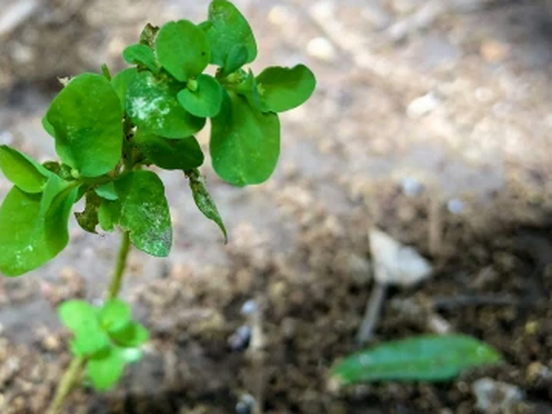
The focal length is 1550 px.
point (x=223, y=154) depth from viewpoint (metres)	0.241
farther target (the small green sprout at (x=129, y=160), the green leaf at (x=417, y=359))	green leaf
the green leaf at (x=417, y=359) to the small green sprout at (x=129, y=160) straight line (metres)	0.097
